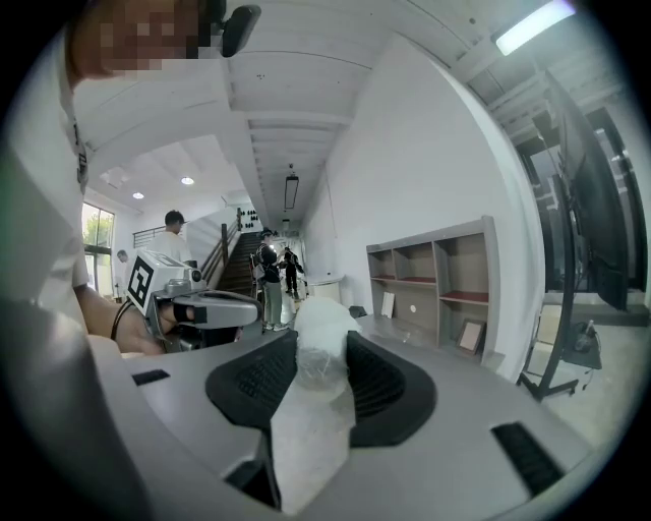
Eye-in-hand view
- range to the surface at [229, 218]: 5.12 m
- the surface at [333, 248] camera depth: 2.45 m
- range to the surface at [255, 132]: 1.50 m
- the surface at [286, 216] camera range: 4.55 m
